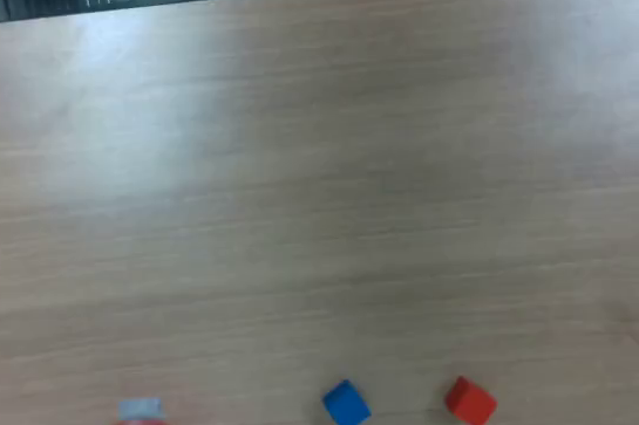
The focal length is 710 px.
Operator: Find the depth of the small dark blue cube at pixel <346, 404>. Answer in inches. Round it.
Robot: 21 in
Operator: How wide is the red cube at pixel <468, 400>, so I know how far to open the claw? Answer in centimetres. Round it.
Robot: 3 cm
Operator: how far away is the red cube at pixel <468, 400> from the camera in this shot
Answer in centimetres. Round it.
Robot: 54 cm
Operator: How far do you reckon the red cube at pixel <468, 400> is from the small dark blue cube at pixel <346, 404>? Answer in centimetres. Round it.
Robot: 9 cm
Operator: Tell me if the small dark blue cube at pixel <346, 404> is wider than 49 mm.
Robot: No
